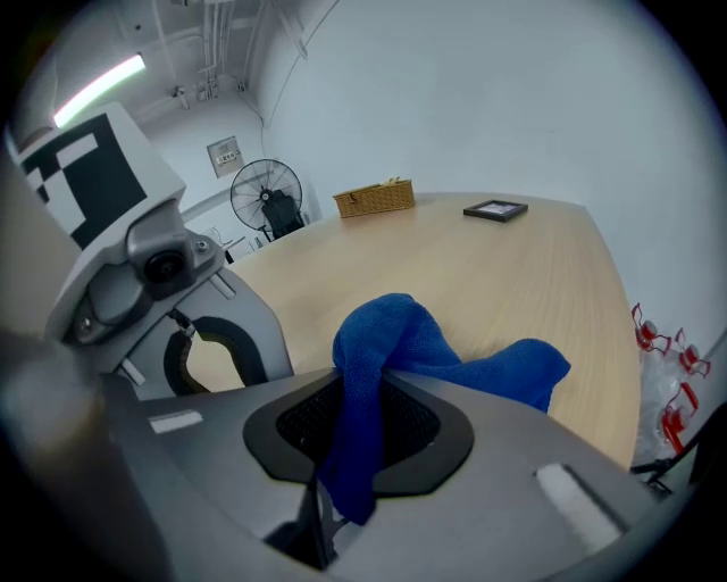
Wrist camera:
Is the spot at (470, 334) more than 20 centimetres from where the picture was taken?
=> No
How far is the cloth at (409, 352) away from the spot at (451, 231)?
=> 30.8 centimetres
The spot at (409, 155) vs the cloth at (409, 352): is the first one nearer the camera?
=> No
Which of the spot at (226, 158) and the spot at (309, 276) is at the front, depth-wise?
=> The spot at (309, 276)
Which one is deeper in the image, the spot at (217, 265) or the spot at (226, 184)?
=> The spot at (226, 184)
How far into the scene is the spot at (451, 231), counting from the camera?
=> 32.5 centimetres
